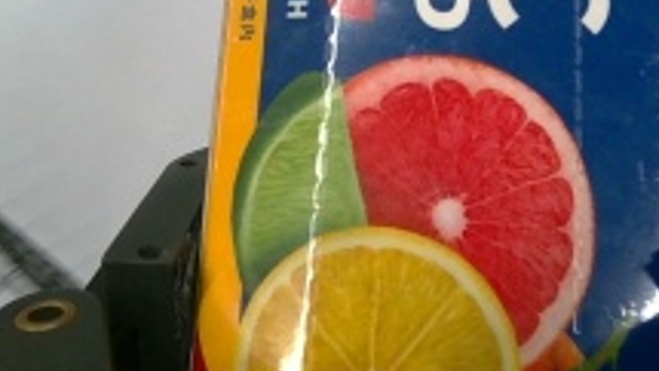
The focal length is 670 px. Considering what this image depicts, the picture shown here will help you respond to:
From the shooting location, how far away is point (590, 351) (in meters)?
0.070

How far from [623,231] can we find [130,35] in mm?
252

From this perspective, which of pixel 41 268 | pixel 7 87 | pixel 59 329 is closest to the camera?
pixel 59 329

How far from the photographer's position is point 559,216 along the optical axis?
0.074 meters

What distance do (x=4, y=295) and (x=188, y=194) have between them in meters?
0.198

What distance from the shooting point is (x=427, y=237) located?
74 mm

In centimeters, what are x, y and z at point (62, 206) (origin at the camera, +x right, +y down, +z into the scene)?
(-10.4, 0.8, 26.3)

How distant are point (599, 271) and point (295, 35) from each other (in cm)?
4.4

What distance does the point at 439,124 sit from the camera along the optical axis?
0.077 m

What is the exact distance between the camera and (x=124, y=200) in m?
0.263

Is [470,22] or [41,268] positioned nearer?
[470,22]

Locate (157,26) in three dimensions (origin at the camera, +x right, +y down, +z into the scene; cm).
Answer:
(-7.3, -6.8, 28.7)

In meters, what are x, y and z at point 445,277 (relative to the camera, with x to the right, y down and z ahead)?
(0.013, 0.010, 0.073)

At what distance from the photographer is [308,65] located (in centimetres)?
7.9

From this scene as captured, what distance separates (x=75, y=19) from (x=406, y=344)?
262mm

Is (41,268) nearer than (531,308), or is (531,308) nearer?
(531,308)

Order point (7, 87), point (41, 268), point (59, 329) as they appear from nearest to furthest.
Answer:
point (59, 329) < point (41, 268) < point (7, 87)

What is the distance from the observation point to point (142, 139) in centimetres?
27.1

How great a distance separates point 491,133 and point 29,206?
0.759 feet

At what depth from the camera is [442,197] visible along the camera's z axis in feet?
0.246

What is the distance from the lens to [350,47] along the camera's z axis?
7.9 cm

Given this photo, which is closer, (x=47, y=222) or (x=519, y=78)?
(x=519, y=78)
